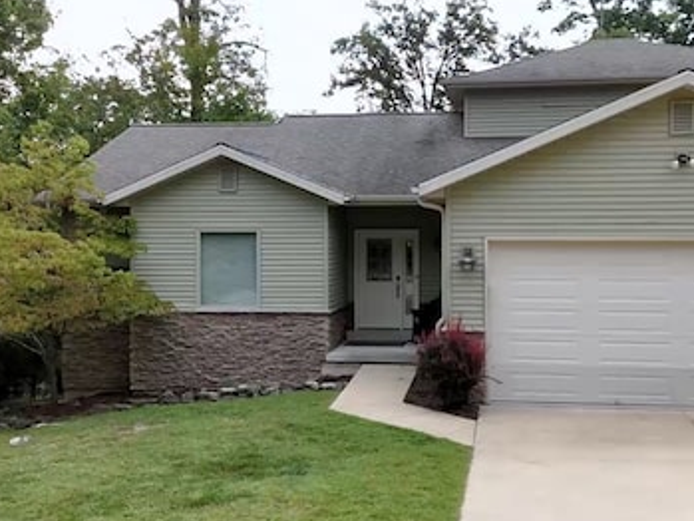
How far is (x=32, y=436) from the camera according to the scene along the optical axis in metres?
10.1

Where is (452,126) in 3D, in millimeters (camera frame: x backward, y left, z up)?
(-16301, -2176, 2767)

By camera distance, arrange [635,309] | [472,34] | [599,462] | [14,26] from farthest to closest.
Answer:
[472,34] > [14,26] > [635,309] > [599,462]

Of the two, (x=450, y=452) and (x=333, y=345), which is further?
(x=333, y=345)

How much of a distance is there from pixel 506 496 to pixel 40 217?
852 cm

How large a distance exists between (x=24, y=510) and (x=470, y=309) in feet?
20.0

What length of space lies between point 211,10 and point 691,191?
68.8 ft

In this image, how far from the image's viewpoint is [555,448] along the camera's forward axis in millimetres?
8181

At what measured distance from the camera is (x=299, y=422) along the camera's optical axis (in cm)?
915

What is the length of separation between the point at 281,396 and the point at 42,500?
5.29 meters

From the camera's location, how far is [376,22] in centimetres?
3151

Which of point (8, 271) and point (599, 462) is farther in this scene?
point (8, 271)

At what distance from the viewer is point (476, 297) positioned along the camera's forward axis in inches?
412

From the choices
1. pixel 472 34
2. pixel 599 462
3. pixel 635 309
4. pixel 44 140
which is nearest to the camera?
pixel 599 462

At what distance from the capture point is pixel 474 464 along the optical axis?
7.53 meters

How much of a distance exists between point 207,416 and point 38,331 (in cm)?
340

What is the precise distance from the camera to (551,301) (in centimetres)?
1046

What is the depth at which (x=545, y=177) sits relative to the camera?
10.3 metres

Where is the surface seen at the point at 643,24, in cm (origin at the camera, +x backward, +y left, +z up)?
(-2903, -1095, 871)

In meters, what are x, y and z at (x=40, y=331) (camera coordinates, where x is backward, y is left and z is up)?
(-11.97, 4.56, -1.05)

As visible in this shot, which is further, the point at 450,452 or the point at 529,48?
the point at 529,48

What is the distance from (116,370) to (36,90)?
13.3 metres

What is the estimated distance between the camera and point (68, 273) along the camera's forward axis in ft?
37.3
